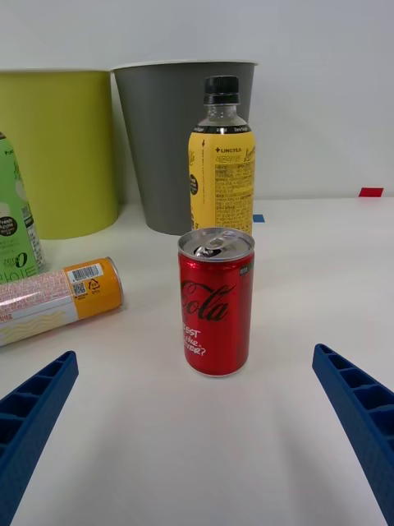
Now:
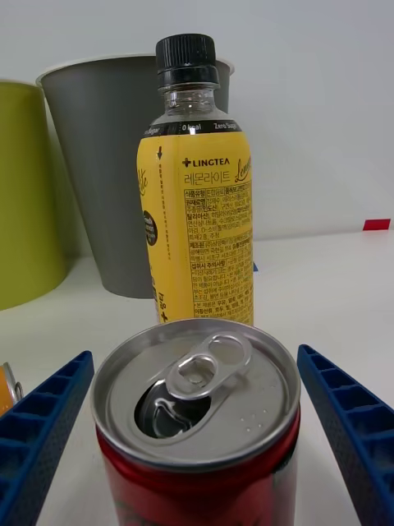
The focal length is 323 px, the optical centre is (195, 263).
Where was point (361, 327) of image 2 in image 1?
[327, 262]
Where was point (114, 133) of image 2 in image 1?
[167, 115]
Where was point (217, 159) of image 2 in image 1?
[234, 148]
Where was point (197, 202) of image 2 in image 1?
[221, 172]
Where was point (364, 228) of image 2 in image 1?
[360, 195]
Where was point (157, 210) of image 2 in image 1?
[199, 175]
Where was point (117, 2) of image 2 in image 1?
out of view
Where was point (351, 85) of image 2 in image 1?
[359, 72]
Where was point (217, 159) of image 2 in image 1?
[234, 149]
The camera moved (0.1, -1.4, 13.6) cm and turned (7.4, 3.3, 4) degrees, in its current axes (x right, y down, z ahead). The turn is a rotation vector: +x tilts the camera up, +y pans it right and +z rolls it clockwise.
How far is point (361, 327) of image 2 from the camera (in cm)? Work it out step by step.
Same point in image 1: (327, 262)
Lens distortion: small
With the camera's turn undone = (327, 262) rotated by (-7.4, -3.3, -4) degrees = (308, 295)
Shift in x = 308 - 361 = -53 px
Pixels from centre = 308 - 195 = 113 px
Depth = (focal length * move right - pixels from centre * move ahead) / shift = (323 * 0.1 - 113 * 13.6) / (-53) = (32.3 - 1536.8) / (-53) = -1504.5 / (-53) = 28.4 cm
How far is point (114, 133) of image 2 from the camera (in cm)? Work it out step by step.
Same point in image 1: (167, 115)
Lens distortion: small
With the camera's turn undone = (167, 115) rotated by (-7.4, -3.3, -4) degrees = (141, 165)
Shift in y = 165 - 133 = 32 px
Pixels from centre = 165 - 263 = -98 px
Depth = (focal length * move down - pixels from centre * move ahead) / shift = (323 * (-1.4) - (-98) * 13.6) / 32 = (-452.2 - (-1332.8)) / 32 = 880.6 / 32 = 27.5 cm
